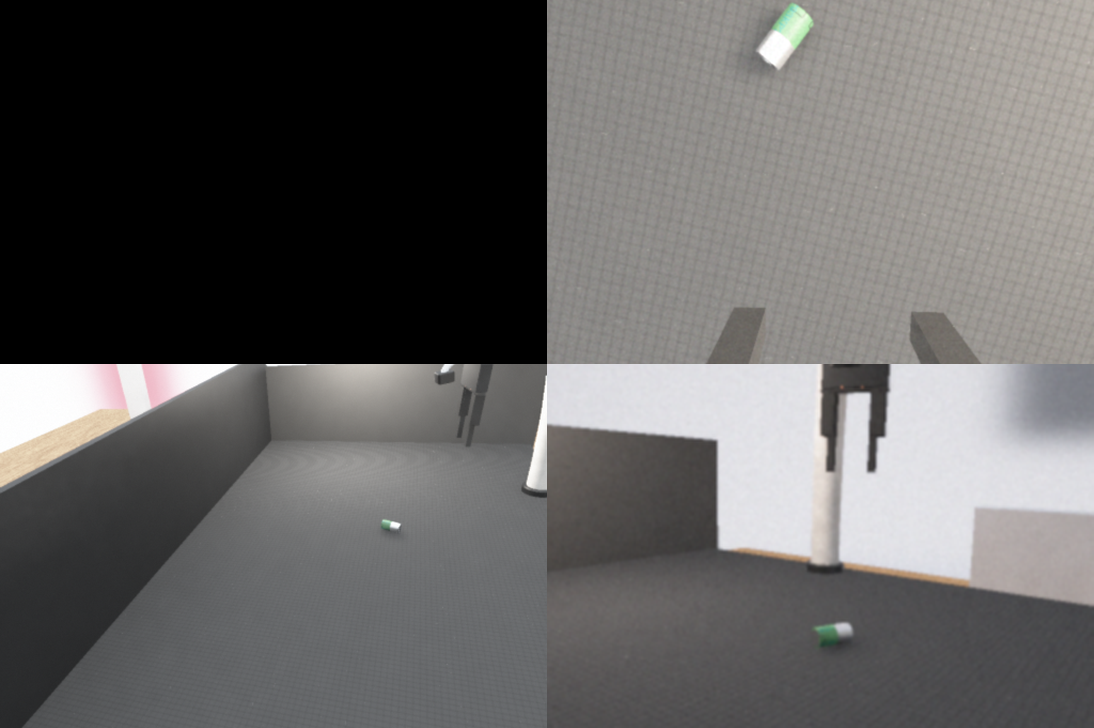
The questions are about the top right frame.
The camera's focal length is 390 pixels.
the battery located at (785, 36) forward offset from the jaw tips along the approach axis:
20.7 cm
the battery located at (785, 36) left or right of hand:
left
